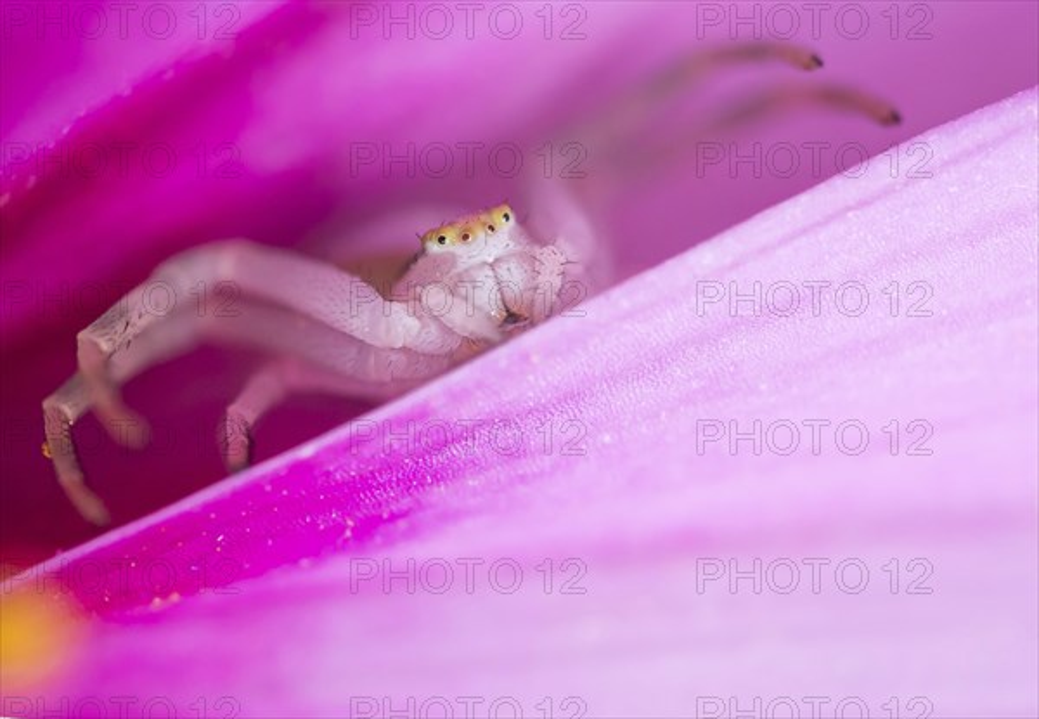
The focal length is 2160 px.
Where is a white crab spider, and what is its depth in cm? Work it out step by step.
Pixel: (362, 321)
Edge pixels: (44, 446), (875, 99)
Size in the image = sqrt((875 - 44)^2 + (446 - 99)^2) = 901 px
Physical size ≈ 1.7 cm
Distance from the camera = focal length * physical size / size in the image = 2160 * 1.7 / 901 = 4.1 cm
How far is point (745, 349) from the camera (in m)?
0.04
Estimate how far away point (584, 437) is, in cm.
3.7
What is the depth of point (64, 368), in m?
0.04
